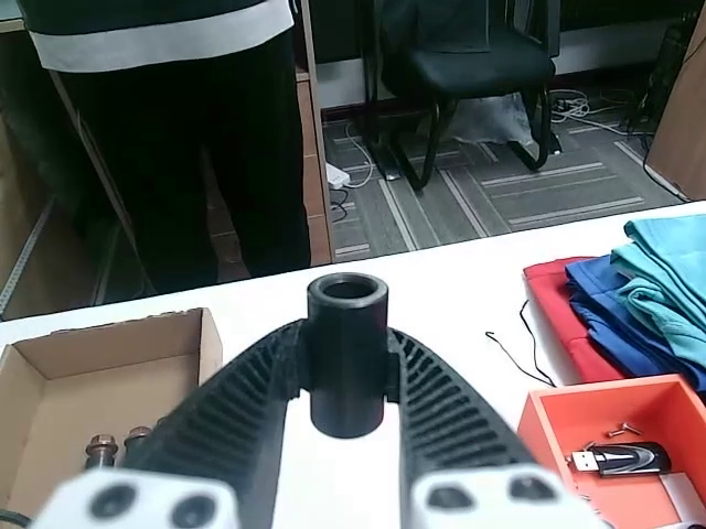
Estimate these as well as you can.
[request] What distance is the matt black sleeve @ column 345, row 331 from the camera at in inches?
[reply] 5.0 inches
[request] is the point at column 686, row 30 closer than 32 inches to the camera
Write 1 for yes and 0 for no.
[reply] 0
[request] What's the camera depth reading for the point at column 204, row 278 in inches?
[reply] 41.9 inches
